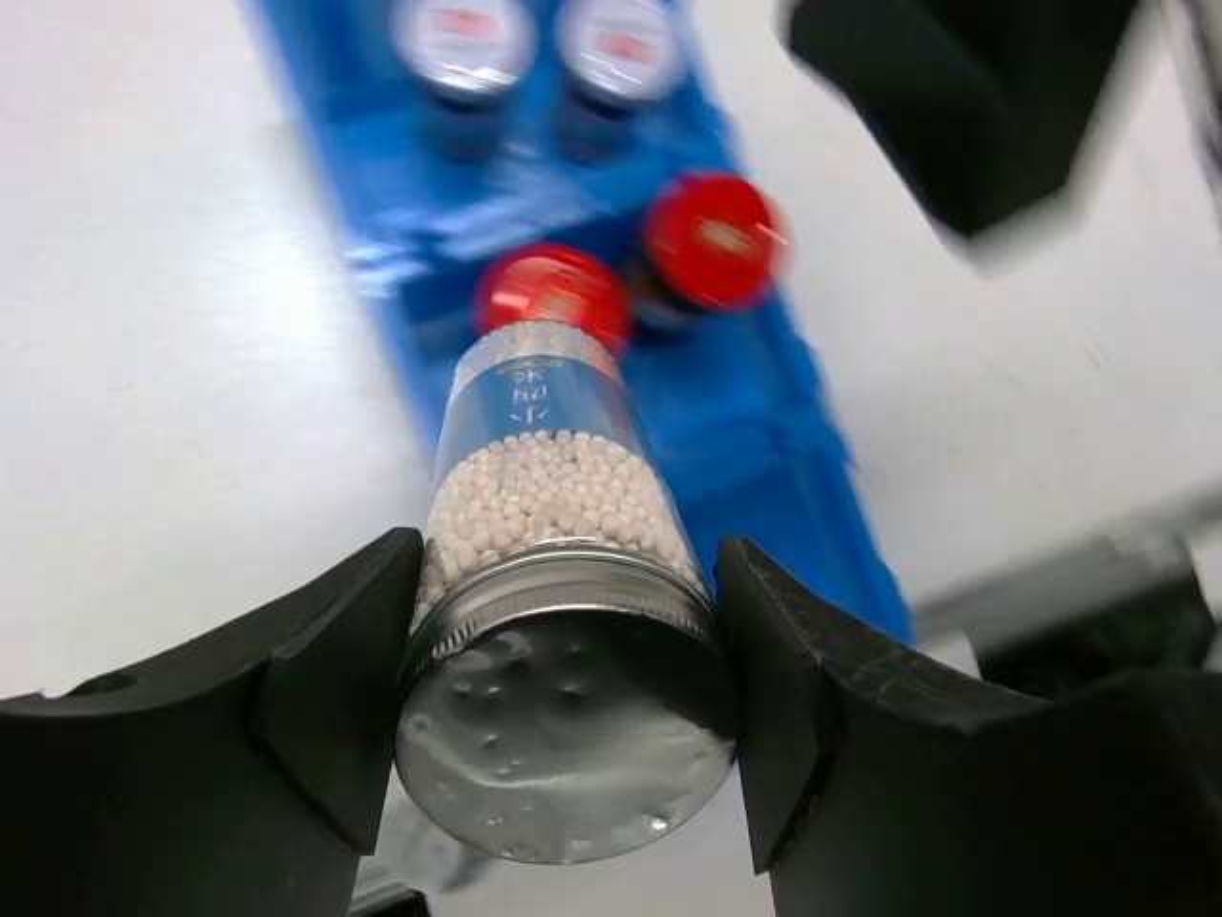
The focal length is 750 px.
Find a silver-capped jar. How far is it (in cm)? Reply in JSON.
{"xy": [569, 711], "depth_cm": 11.7}
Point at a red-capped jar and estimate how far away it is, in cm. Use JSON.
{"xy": [715, 237], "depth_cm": 36.0}
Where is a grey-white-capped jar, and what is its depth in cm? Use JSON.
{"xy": [621, 52], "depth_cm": 39.6}
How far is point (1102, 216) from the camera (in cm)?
56.5
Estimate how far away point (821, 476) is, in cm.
47.1
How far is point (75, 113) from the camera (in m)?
0.436
